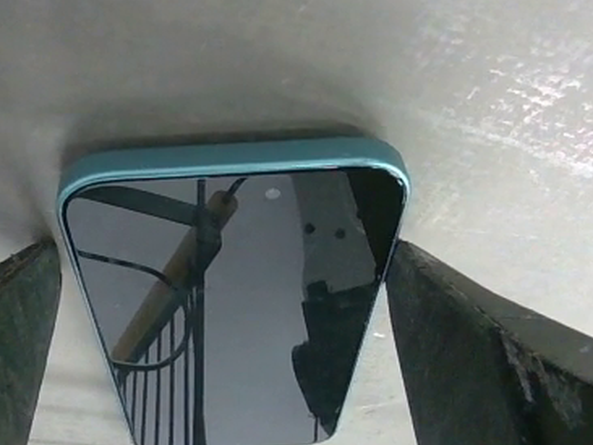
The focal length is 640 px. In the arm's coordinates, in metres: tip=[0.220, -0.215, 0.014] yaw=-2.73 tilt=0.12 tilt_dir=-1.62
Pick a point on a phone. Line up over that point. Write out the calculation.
Phone: at (230, 259)
Spot straight below the gripper: (219, 260)
Error right in the picture: about 0.002 m
Error up in the picture: about 0.005 m
Picture right, in the arm's axes = (cos(yaw), sin(yaw)) = (cos(-2.73), sin(-2.73)) = (-0.916, -0.400)
Picture up, in the arm's axes = (-sin(yaw), cos(yaw)) = (0.400, -0.916)
Move = error right * picture right + error up * picture up = 0.002 * (-0.916, -0.400) + 0.005 * (0.400, -0.916) = (0.000, -0.005) m
New position = tip + move = (0.220, -0.215) + (0.000, -0.005) = (0.220, -0.220) m
Length of the move = sqrt(0.000^2 + (-0.005)^2) = 0.005 m
Lined up before the move (within 0.02 m)? 0.005 < 0.02, so yes
